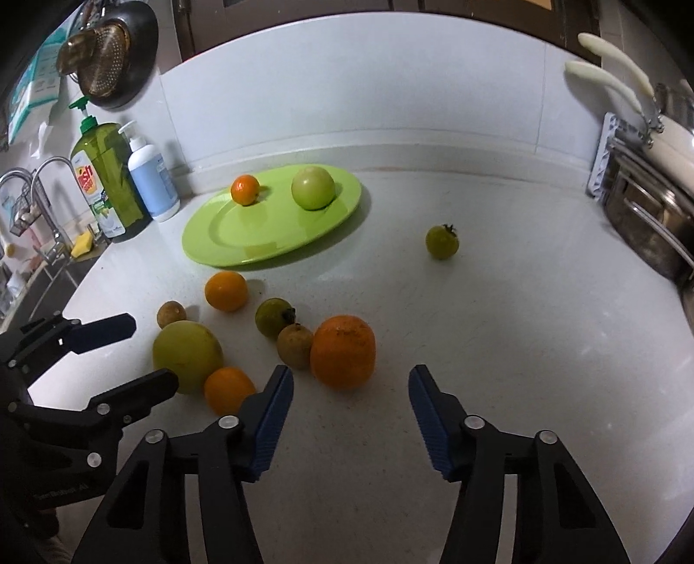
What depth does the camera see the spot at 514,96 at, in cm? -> roughly 24.3 cm
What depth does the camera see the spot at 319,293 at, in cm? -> roughly 20.9 cm
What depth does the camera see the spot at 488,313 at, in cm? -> roughly 18.0 cm
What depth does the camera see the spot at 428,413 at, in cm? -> roughly 8.4 cm
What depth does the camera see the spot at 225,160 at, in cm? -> roughly 36.3 cm
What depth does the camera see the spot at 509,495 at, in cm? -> roughly 9.7 cm
